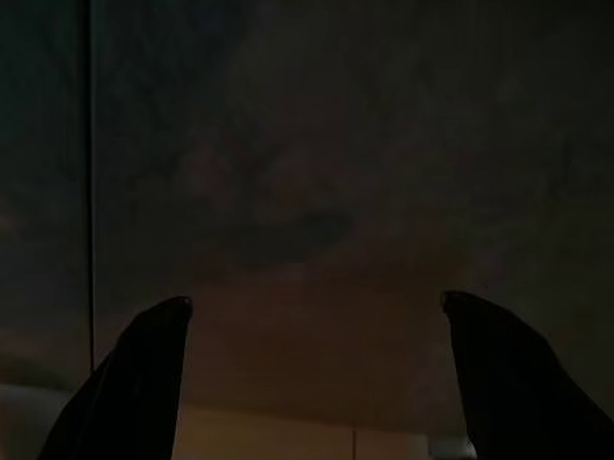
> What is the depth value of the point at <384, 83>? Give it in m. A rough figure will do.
about 0.11 meters
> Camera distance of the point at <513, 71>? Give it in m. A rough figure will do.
about 0.11 meters
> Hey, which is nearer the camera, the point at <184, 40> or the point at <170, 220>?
the point at <184, 40>
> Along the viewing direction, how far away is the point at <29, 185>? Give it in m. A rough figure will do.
about 0.16 meters
